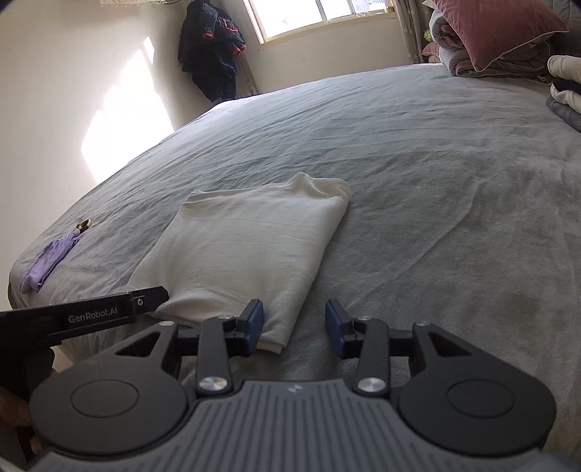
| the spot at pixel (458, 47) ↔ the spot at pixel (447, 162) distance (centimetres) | 87 |
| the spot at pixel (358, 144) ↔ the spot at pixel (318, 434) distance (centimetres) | 39 |
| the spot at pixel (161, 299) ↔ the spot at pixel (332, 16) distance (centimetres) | 288 |
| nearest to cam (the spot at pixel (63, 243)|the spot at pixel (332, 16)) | spot at pixel (63, 243) |
